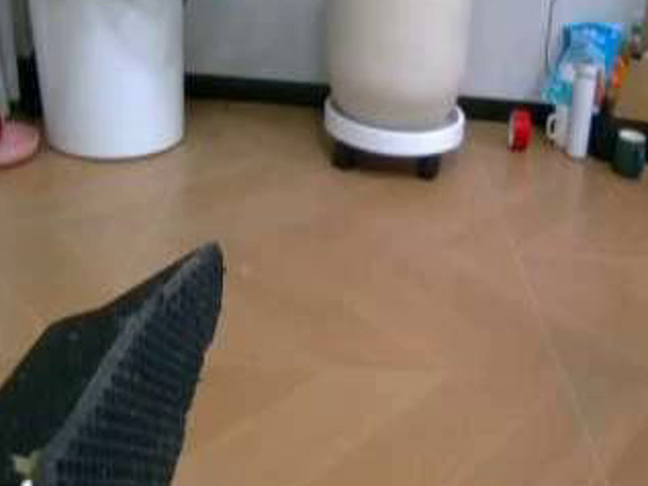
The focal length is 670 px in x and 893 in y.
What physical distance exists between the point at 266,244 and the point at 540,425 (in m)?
0.69

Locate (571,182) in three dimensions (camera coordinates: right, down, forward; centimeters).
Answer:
(71.0, -13.1, 182.6)

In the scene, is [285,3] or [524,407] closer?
[524,407]

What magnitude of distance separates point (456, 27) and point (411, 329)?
0.75 metres

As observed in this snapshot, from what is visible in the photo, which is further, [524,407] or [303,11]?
[303,11]

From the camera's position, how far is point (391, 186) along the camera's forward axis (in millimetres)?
1744

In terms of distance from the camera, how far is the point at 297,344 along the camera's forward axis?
3.869ft

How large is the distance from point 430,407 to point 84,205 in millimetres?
935

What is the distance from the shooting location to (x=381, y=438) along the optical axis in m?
0.99

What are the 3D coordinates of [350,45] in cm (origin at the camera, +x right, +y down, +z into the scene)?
(7.4, -37.8, 172.0)

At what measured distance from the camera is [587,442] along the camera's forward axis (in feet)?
3.20

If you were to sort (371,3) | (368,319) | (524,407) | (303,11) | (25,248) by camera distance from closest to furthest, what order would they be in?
1. (524,407)
2. (368,319)
3. (25,248)
4. (371,3)
5. (303,11)

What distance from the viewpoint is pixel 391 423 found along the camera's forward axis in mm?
1014

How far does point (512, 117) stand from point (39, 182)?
51.26 inches

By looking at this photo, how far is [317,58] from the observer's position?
88.30 inches

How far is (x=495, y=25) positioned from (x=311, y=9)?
60.5 centimetres

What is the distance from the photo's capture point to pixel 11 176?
5.635 feet

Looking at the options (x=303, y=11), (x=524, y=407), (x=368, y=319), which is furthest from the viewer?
(x=303, y=11)

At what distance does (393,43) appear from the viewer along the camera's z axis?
5.461 feet

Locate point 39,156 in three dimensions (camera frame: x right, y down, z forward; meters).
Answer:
(-0.704, -0.164, 1.820)

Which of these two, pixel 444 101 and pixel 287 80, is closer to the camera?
pixel 444 101

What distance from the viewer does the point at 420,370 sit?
1122 mm

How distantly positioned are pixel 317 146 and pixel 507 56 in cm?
71.1
